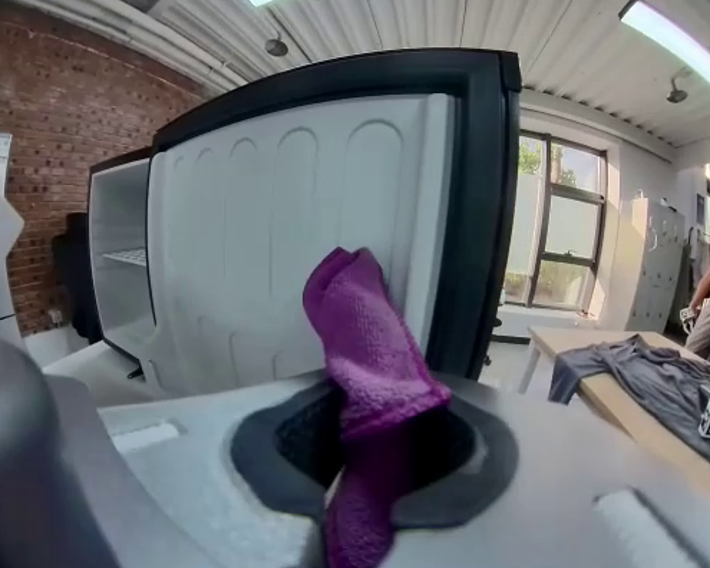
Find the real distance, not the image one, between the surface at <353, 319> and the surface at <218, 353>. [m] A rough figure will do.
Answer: About 0.21 m.
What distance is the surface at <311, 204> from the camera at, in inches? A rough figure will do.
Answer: About 6 in.
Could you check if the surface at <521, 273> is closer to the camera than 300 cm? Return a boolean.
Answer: True
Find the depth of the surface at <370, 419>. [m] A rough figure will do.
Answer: About 0.08 m.
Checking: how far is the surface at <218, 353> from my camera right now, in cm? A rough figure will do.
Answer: About 22 cm.
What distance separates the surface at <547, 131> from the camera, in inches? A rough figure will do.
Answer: About 62 in.
